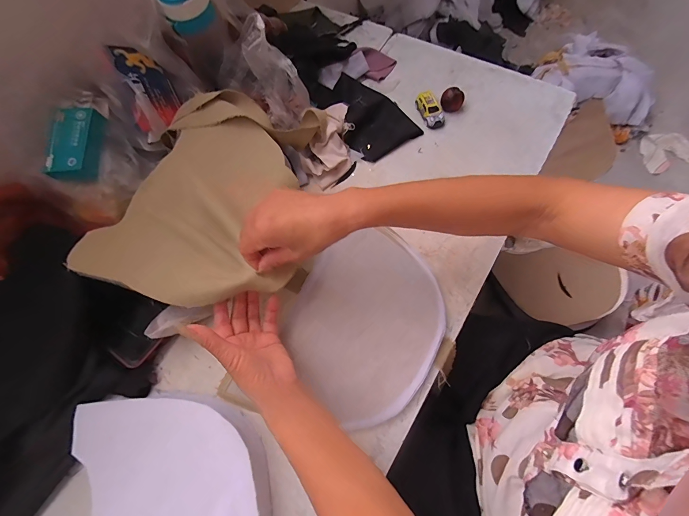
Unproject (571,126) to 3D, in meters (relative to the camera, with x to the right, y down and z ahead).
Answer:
(0.642, -0.373, 0.946)

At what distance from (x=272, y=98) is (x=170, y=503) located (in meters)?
0.517

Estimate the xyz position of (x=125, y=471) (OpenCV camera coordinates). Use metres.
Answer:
(-0.243, 0.236, 0.370)

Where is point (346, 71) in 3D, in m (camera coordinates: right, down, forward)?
(0.003, -0.328, 0.586)

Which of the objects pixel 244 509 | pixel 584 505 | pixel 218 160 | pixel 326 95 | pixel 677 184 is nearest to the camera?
pixel 584 505

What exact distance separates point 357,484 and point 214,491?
0.546ft

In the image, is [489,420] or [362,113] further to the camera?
[362,113]

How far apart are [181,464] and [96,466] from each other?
0.328 ft

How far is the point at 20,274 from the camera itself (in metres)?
0.465

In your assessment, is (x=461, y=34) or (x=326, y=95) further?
(x=461, y=34)

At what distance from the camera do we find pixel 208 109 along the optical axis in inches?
18.69

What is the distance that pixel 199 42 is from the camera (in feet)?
1.602

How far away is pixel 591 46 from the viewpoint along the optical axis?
0.985 meters

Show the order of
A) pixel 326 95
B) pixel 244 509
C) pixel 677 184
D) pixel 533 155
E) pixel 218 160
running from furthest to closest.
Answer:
pixel 677 184
pixel 326 95
pixel 533 155
pixel 218 160
pixel 244 509

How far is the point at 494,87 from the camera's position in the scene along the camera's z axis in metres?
0.547

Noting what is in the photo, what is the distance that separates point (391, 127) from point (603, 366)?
428 millimetres

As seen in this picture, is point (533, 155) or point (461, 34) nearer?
point (533, 155)

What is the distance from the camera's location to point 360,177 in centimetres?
52.2

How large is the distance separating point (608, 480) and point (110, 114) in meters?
0.701

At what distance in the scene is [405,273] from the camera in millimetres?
446

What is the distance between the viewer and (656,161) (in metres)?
0.926

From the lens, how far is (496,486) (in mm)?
397

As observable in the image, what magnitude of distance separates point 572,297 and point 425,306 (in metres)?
0.511
